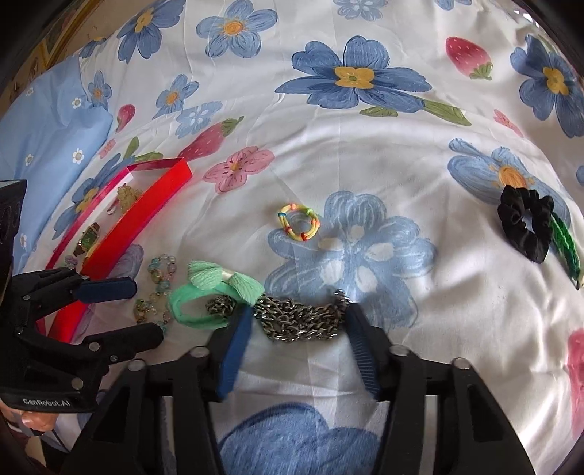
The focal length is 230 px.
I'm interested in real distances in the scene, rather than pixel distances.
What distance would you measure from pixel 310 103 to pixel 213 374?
0.352m

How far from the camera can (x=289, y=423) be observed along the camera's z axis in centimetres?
7.9

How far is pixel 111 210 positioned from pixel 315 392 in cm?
36.2

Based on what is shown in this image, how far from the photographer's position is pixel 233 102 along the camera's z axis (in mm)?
349

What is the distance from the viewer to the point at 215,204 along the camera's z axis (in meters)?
0.195

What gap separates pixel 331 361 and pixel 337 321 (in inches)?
0.86

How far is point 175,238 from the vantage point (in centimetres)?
17.9

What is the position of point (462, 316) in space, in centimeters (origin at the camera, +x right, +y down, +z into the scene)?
(9.4, 3.8, 9.8)

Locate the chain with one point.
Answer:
(299, 318)

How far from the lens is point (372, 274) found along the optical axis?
0.128m

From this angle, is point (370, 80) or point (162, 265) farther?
point (370, 80)

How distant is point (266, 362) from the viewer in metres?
0.106

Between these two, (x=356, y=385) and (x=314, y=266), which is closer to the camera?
(x=356, y=385)

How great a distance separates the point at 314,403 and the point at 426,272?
9.8 centimetres

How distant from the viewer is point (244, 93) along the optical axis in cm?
36.2

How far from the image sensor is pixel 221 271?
0.389 feet

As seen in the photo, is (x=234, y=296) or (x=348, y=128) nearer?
(x=234, y=296)

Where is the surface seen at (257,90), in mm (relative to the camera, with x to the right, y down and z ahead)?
(-76, -314, 357)
